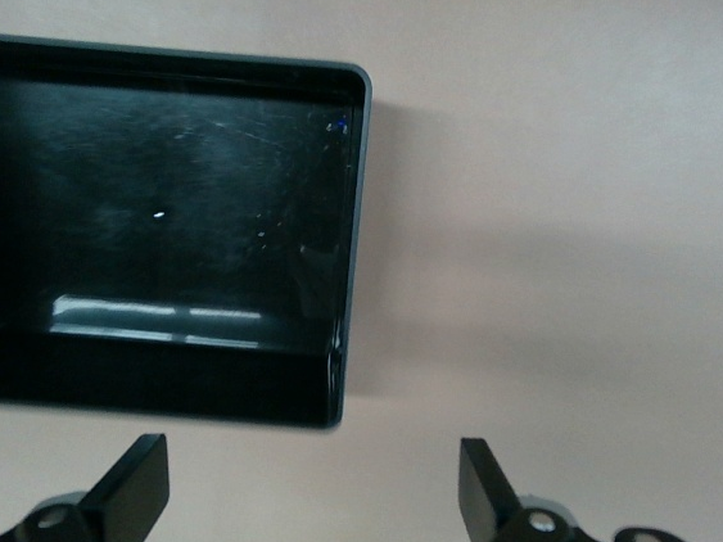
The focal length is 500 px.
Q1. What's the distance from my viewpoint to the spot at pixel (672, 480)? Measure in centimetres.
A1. 47.9 cm.

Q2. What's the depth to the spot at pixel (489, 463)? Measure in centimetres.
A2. I'd estimate 13.1 cm.

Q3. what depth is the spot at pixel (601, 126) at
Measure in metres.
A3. The spot at pixel (601, 126) sits about 0.383 m away.

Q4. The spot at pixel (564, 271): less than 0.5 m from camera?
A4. yes

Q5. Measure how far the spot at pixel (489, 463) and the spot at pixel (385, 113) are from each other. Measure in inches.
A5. Roughly 11.9 in in a straight line.

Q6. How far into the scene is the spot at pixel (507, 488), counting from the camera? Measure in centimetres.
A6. I'd estimate 12.0 cm.

